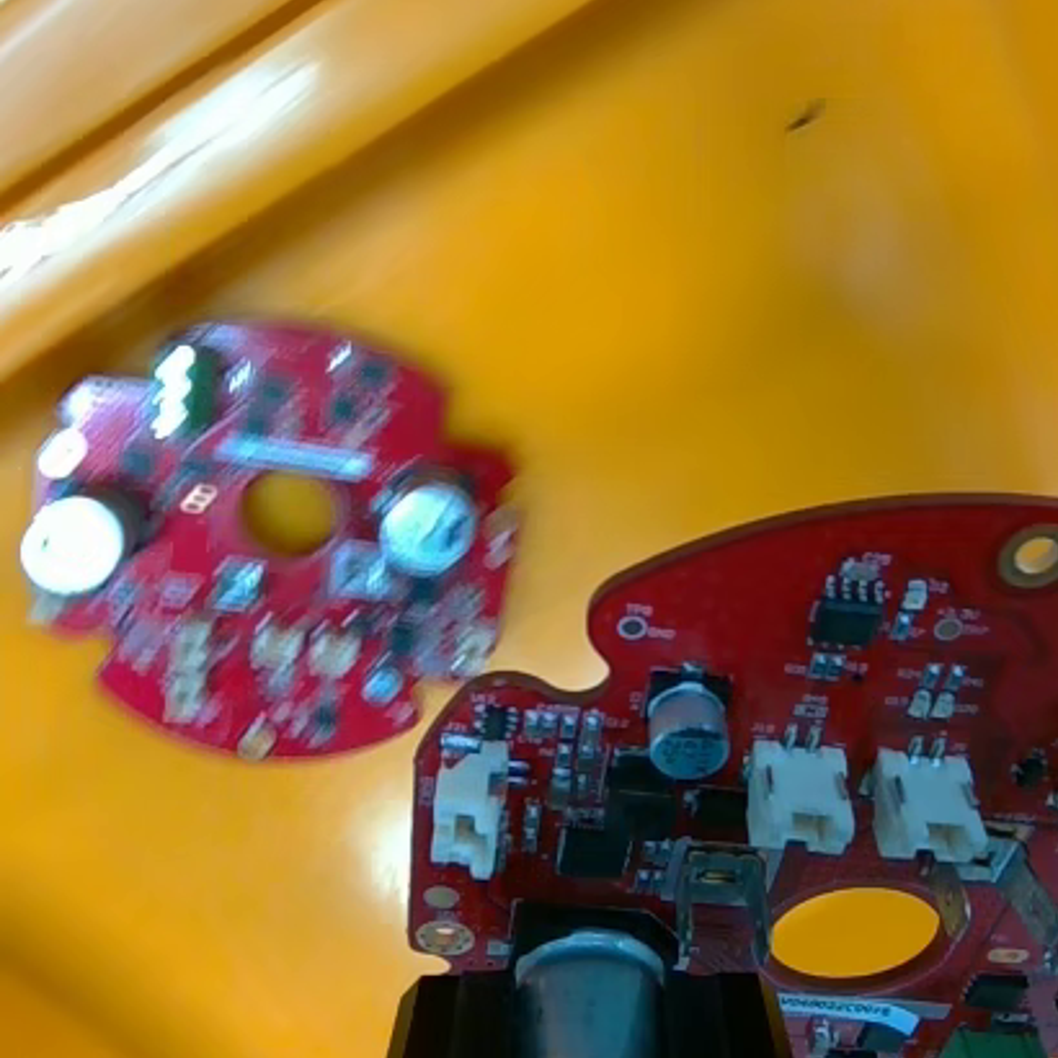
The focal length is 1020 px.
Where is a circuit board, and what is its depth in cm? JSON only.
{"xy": [135, 514], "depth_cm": 19.1}
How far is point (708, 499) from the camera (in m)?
0.222
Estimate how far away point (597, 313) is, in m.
0.200
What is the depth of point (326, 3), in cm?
11.3
